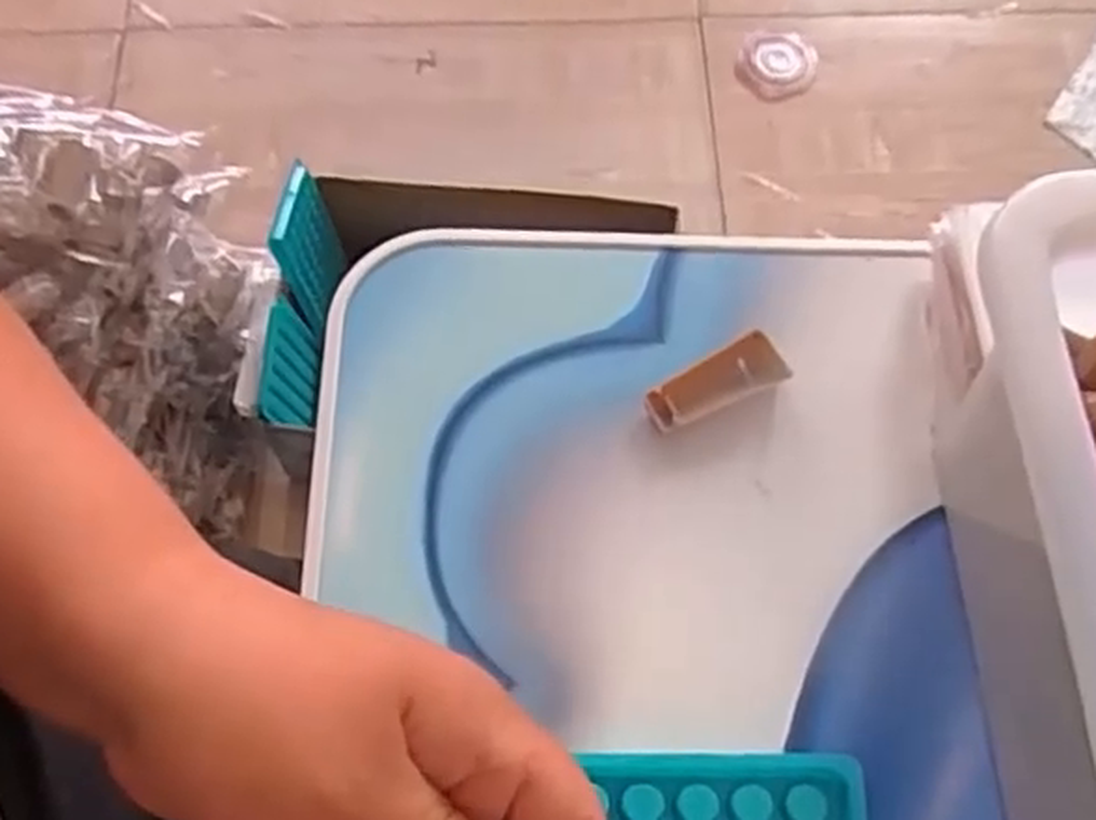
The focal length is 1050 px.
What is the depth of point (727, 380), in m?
0.360
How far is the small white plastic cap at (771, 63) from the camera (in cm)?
108.7
